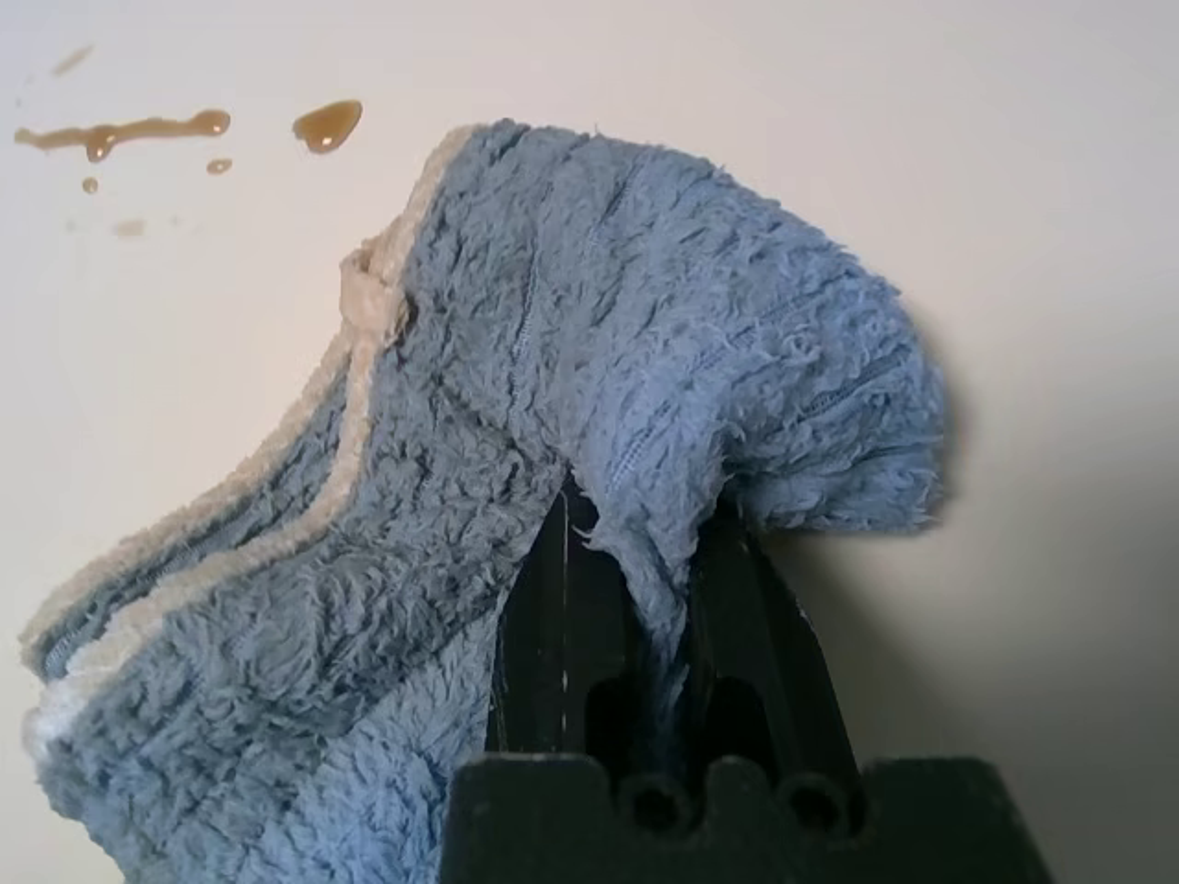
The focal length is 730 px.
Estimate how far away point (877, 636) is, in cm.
10.9
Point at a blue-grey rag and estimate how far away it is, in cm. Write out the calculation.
Position in the image: (684, 332)
Opposite edges: (46, 794), (822, 233)
Span in the image = sqrt((822 - 46)^2 + (794 - 233)^2) = 958 px
Real span ≈ 14.2 cm
Depth = focal length * real span / span in the image = 730 * 14.2 / 958 = 10.8 cm
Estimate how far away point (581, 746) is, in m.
0.069
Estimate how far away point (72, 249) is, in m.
0.193
